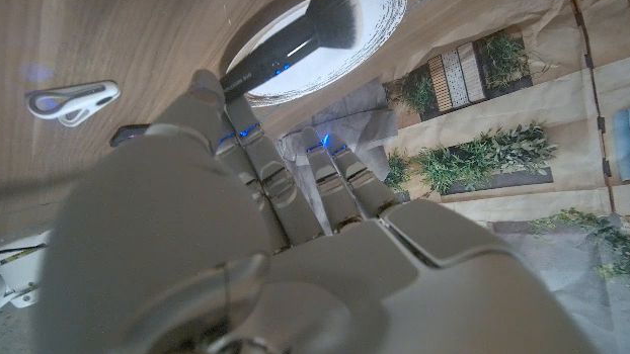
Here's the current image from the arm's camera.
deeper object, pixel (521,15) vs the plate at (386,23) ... pixel (521,15)
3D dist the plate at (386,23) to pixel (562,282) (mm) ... 626
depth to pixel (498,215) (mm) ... 545
